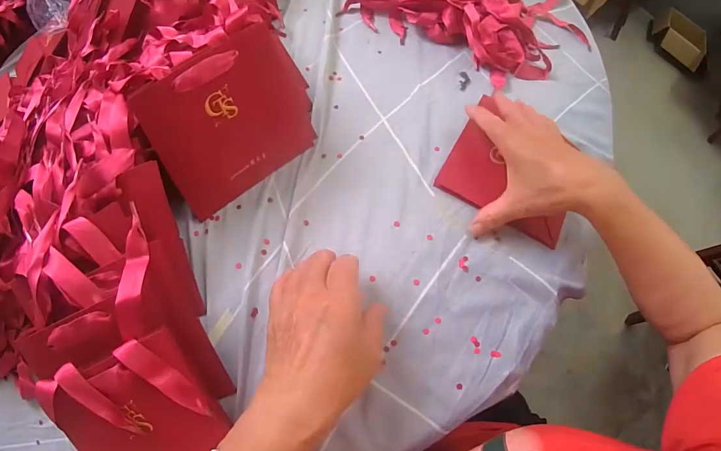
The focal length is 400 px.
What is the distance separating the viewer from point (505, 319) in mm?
332

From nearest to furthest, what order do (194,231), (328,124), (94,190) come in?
1. (94,190)
2. (194,231)
3. (328,124)

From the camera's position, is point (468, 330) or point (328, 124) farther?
point (328, 124)

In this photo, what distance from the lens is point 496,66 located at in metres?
0.456

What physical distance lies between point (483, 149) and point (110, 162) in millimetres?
357

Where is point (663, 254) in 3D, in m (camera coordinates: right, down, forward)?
(0.261, 0.028, 0.271)

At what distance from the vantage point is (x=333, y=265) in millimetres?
286

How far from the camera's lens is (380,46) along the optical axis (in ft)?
1.551

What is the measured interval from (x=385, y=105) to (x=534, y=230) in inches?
8.20

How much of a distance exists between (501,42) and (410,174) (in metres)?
0.237

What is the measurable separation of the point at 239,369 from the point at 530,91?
44.4 centimetres

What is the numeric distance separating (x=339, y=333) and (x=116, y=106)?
0.278 m

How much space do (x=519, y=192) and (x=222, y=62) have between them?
279 mm

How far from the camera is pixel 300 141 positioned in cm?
39.4

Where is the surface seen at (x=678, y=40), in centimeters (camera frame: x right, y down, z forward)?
(190.2, -110.3, 163.1)

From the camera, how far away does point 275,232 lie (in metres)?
0.357

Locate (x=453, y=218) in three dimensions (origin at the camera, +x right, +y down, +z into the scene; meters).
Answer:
(0.088, -0.006, 0.374)

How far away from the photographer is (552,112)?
0.435m

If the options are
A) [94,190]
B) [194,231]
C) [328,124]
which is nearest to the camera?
[94,190]

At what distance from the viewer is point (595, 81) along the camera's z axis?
47.5 cm

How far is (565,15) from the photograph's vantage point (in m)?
0.543
